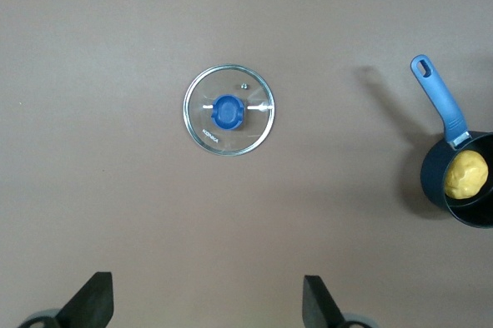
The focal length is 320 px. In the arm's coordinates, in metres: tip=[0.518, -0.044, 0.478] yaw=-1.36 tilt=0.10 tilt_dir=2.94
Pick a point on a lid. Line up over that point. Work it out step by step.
Lid: pixel (229, 111)
Where the gripper would land: (232, 160)
Offset right in the picture ~ -0.002 m
Offset up in the picture ~ 0.095 m
Picture right, in the arm's axes = (cos(yaw), sin(yaw)) = (cos(-1.36), sin(-1.36)) = (0.209, -0.978)
Picture up, in the arm's axes = (-sin(yaw), cos(yaw)) = (0.978, 0.209)
Move = offset right * picture right + offset up * picture up = -0.002 * (0.209, -0.978) + 0.095 * (0.978, 0.209) = (0.092, 0.022) m
Goal = tip + move = (0.518, -0.044) + (0.092, 0.022) = (0.610, -0.022) m
Distance to move = sqrt(0.092**2 + 0.022**2) = 0.095 m
Lined up already (within 0.02 m)? 0.095 >= 0.02, so no
